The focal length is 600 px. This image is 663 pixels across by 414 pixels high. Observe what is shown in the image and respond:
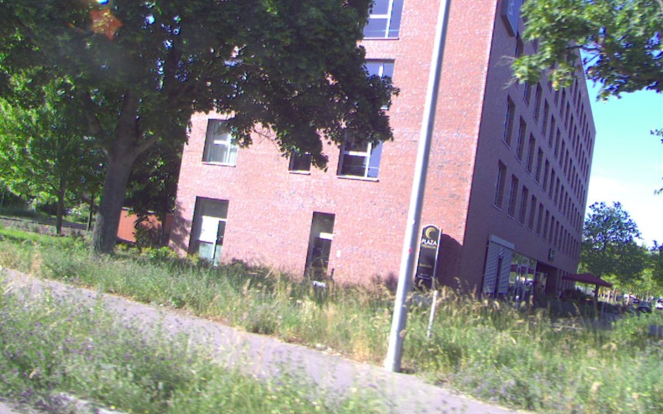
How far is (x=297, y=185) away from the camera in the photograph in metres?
27.7

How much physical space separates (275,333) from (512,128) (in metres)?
23.9

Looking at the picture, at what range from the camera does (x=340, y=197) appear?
26.6m

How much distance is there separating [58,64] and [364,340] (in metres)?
7.34

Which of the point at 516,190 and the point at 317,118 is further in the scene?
the point at 516,190

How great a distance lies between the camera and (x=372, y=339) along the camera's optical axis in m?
7.82

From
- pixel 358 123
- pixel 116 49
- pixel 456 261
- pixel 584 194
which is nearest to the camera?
pixel 116 49

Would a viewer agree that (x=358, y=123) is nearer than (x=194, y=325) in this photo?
No

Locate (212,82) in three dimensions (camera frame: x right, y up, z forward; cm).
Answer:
(-282, 284, 1477)

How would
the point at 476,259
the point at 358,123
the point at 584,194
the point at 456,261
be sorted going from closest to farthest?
the point at 358,123, the point at 456,261, the point at 476,259, the point at 584,194

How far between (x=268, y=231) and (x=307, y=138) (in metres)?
15.0

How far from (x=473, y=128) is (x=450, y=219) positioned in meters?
3.67

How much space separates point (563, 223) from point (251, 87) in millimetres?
46444

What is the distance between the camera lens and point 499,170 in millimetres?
29542

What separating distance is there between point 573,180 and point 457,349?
55566 millimetres

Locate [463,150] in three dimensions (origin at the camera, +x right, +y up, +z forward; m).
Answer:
(5.37, 2.19, 24.33)

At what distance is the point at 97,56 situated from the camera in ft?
31.5

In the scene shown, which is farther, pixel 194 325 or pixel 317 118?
pixel 317 118

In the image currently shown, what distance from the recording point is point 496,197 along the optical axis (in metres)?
29.6

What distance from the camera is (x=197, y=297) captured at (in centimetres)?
1000

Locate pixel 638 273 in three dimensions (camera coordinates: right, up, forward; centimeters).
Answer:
(3977, -824, 7516)

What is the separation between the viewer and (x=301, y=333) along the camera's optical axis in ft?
28.2

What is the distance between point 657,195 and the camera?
20292 mm
